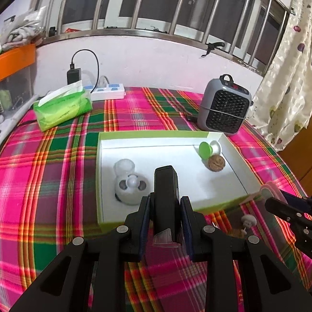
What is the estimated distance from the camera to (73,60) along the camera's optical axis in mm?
387

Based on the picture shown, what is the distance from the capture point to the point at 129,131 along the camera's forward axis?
9.16 inches

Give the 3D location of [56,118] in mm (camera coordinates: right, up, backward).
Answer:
(-213, 82, -258)

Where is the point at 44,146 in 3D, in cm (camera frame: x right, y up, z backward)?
(-21.3, 2.1, -22.5)

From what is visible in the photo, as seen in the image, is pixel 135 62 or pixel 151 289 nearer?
pixel 151 289

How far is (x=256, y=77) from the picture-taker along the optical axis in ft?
1.819

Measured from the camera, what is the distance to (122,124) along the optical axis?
11.84 inches

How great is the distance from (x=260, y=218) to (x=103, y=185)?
25.8cm

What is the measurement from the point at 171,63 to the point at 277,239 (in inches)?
24.11

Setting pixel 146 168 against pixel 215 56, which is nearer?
pixel 146 168

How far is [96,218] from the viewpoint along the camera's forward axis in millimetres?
160

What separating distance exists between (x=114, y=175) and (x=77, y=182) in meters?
0.057

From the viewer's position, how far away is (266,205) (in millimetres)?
133

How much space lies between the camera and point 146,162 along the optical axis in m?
0.238

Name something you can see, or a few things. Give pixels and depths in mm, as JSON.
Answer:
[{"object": "box", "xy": [107, 223], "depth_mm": 126}, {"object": "cloth", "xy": [68, 168], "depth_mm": 205}]

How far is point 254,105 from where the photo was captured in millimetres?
656

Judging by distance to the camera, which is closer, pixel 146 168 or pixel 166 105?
pixel 146 168

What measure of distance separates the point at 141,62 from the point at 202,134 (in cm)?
38.2
